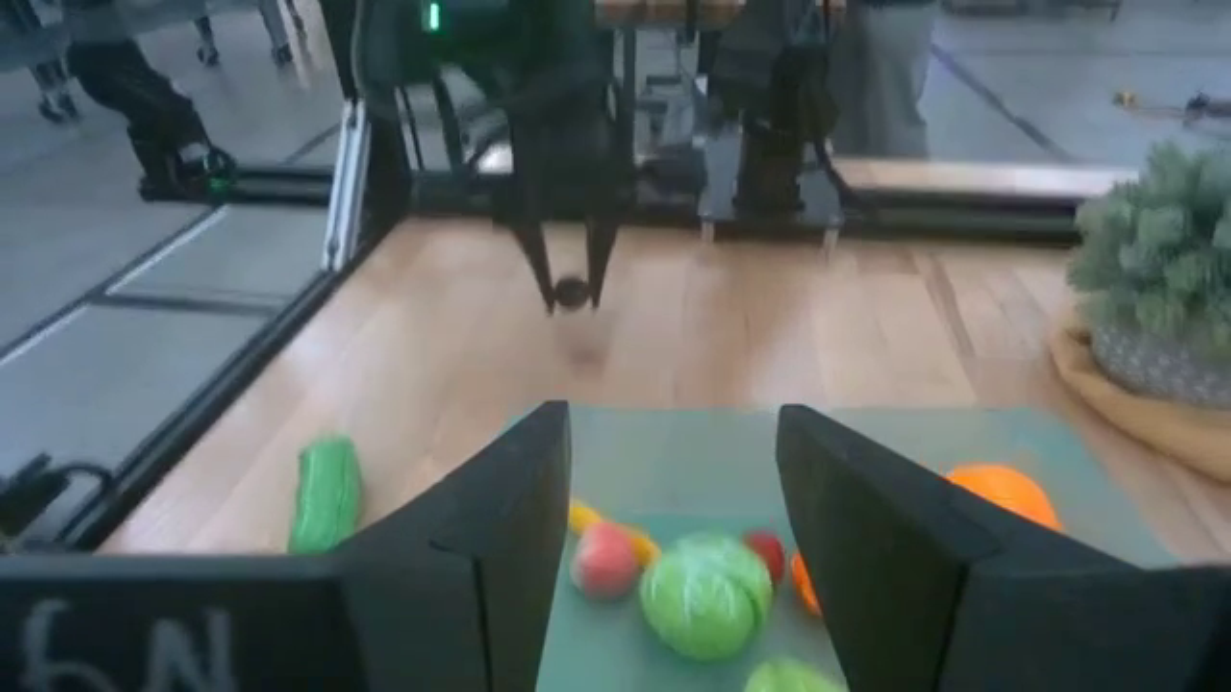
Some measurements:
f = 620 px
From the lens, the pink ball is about 10.8 inches away.
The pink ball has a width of 1.2 inches.
